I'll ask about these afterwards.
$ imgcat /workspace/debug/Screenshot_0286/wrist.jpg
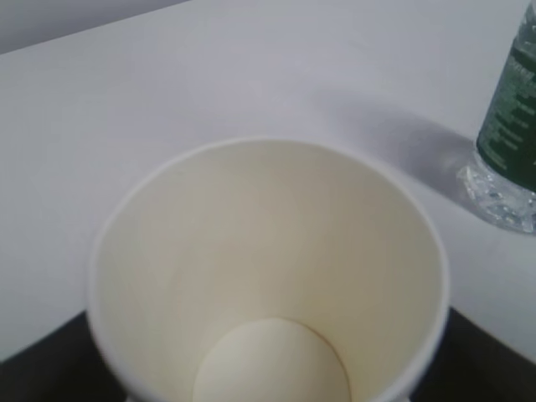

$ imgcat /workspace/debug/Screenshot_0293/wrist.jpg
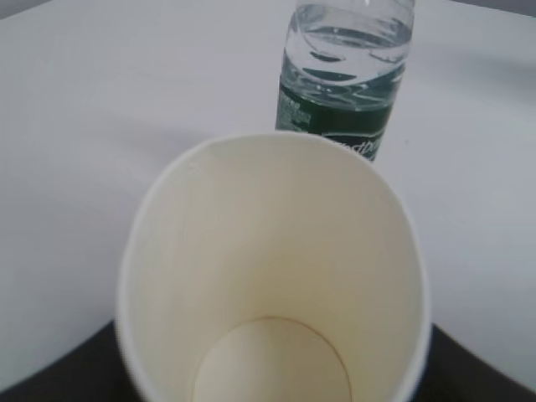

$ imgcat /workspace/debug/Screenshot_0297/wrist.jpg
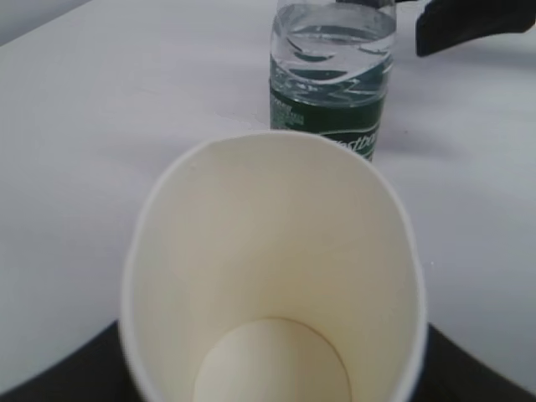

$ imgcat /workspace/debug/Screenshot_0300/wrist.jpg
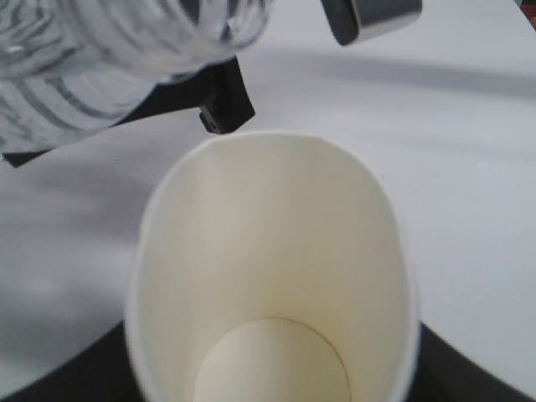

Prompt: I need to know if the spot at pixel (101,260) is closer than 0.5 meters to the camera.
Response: Yes

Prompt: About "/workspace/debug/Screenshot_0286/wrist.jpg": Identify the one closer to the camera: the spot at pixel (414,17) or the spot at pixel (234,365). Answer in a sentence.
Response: The closer one is the spot at pixel (234,365).

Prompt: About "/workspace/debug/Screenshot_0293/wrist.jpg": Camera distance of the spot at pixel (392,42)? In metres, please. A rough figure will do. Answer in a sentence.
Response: It's 0.19 meters away.

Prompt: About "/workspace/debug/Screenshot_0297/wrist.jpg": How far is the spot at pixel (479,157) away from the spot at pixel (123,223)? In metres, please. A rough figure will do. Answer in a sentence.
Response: The distance is about 0.25 meters.

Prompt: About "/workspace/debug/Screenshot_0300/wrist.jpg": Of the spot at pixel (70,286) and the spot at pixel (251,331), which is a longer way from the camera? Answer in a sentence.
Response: It would be the spot at pixel (70,286).

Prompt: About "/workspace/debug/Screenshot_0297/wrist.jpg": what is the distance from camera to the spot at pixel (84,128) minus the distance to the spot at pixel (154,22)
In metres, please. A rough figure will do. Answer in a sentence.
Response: That's about -0.19 meters.

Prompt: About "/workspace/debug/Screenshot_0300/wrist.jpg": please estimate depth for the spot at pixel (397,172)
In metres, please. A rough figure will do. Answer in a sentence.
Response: It's roughly 0.27 meters from the lens.

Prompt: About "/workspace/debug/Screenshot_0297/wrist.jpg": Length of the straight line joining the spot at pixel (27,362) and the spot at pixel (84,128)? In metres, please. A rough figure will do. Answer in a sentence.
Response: It's about 0.20 meters.

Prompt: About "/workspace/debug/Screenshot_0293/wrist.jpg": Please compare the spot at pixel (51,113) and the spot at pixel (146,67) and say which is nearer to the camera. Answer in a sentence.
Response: The spot at pixel (51,113) is closest.

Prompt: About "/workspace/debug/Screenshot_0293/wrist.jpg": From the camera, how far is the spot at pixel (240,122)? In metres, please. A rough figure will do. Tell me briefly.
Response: About 0.33 meters.

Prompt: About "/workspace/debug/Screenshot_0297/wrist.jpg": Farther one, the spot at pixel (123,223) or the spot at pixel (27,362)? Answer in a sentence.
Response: The spot at pixel (123,223) is further away.

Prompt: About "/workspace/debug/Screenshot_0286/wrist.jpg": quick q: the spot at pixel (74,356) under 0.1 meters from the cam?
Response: Yes

